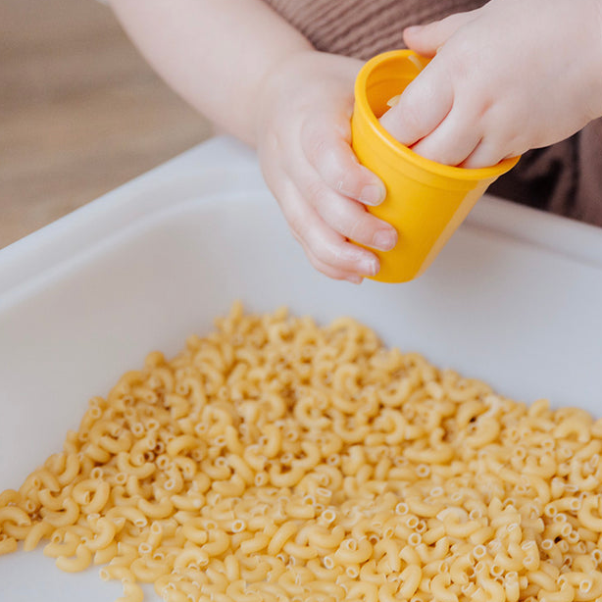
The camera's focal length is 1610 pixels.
Operator: From the image, estimate how long the yellow plastic cup really is. I need it in centimeters. Reply in plain English.
Robot: Somewhere around 7.6 centimeters.
Operator: How far into the scene is the yellow plastic cup, counting from the camera, in centimeters? Reply in plain English.
Robot: It's about 56.1 centimeters away.
